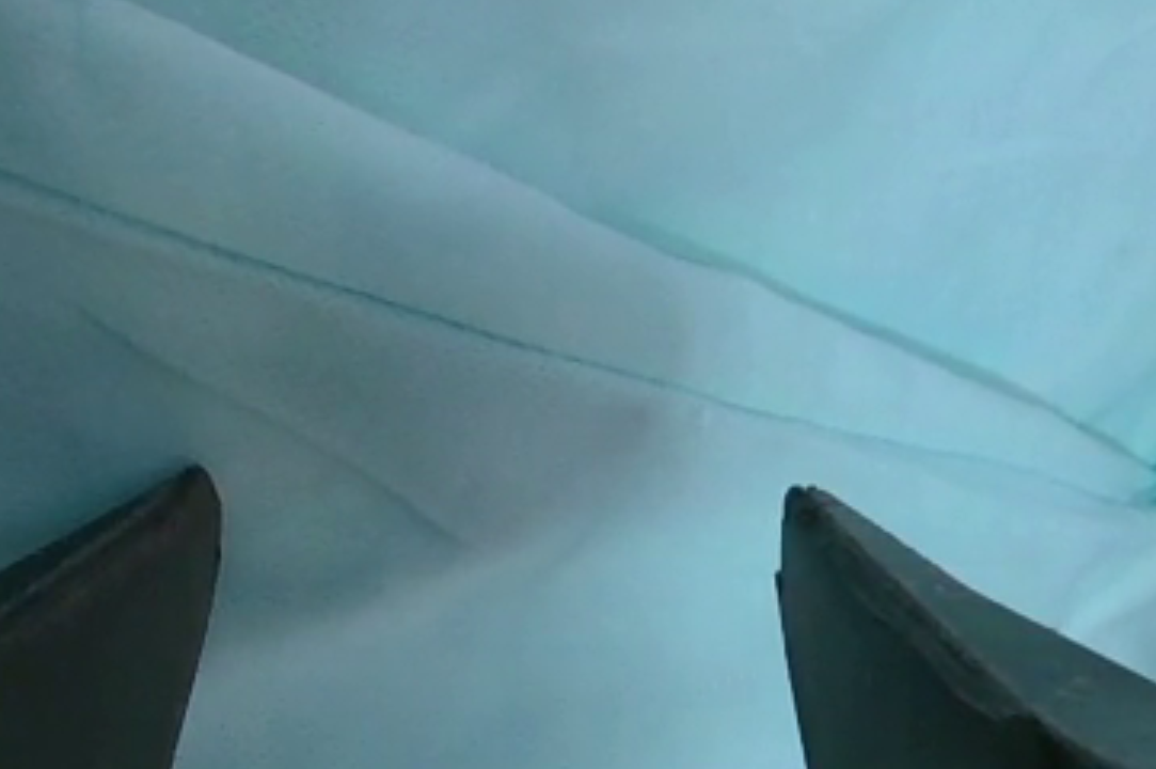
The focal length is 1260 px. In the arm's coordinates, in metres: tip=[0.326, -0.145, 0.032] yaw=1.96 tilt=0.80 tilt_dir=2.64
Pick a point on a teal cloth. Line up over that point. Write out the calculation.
Teal cloth: pixel (529, 78)
Spot straight below the gripper: (404, 452)
Error right in the picture ≈ 0.022 m
Error up in the picture ≈ 0.045 m
Picture right, in the arm's axes = (cos(yaw), sin(yaw)) = (cos(1.96), sin(1.96)) = (-0.379, 0.925)
Picture up, in the arm's axes = (-sin(yaw), cos(yaw)) = (-0.925, -0.379)
Move = error right × picture right + error up × picture up = 0.022 × (-0.379, 0.925) + 0.045 × (-0.925, -0.379) = (-0.050, 0.003) m
Goal = tip + move = (0.326, -0.145) + (-0.050, 0.003) = (0.276, -0.142) m
Distance to move = √((-0.050)² + 0.003²) = 0.050 m
Already lined up (within 0.02 m)? 0.050 ≥ 0.02, so no
